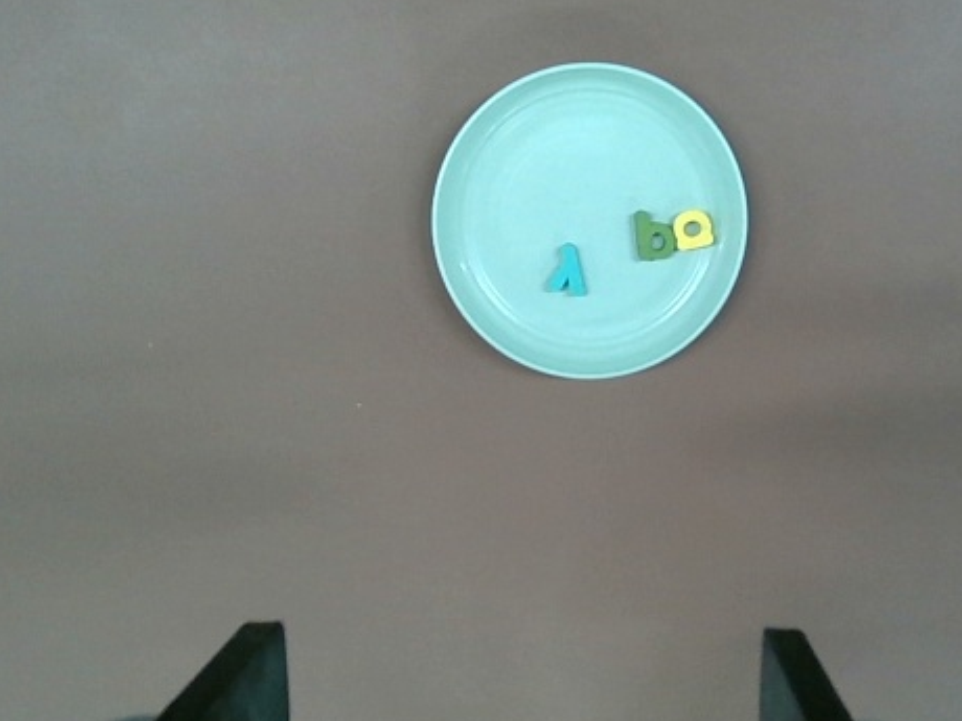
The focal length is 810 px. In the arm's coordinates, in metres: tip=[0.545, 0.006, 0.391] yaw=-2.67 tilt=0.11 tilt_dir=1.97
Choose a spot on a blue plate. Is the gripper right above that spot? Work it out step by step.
Blue plate: pixel (586, 145)
Going straight down, the gripper lands at: (566, 309)
Error right in the image ≈ 0.014 m
Error up in the image ≈ 0.106 m
Image right, in the arm's axes = (cos(yaw), sin(yaw)) = (cos(-2.67), sin(-2.67)) = (-0.891, -0.454)
Image up, in the arm's axes = (-sin(yaw), cos(yaw)) = (0.454, -0.891)
Move = error right × image right + error up × image up = 0.014 × (-0.891, -0.454) + 0.106 × (0.454, -0.891) = (0.036, -0.101) m
New position = tip + move = (0.545, 0.006) + (0.036, -0.101) = (0.581, -0.095) m
Length of the move = √(0.036² + (-0.101)²) = 0.107 m
Lined up (within 0.02 m)? 0.107 ≥ 0.02, so no
